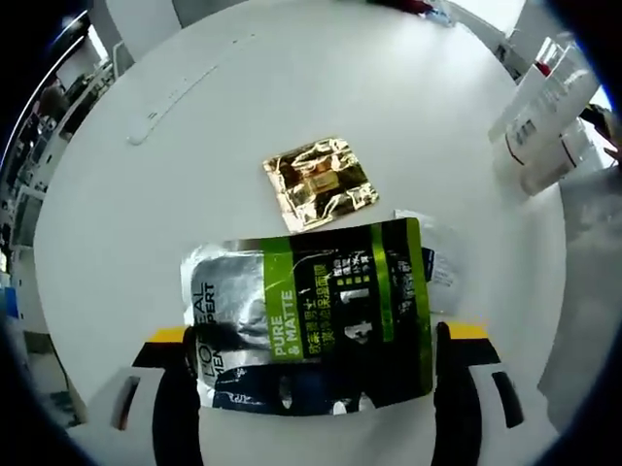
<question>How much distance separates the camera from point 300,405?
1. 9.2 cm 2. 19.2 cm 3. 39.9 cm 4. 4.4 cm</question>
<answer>1</answer>
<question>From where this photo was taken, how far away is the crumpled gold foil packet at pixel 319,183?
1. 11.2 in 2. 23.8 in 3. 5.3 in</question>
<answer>3</answer>
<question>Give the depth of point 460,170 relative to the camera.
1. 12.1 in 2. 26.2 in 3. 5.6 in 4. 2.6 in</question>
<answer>3</answer>
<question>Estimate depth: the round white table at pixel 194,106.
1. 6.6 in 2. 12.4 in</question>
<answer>1</answer>
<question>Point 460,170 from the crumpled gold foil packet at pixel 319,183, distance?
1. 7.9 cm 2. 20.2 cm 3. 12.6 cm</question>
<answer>3</answer>
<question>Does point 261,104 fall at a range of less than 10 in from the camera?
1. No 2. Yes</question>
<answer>2</answer>
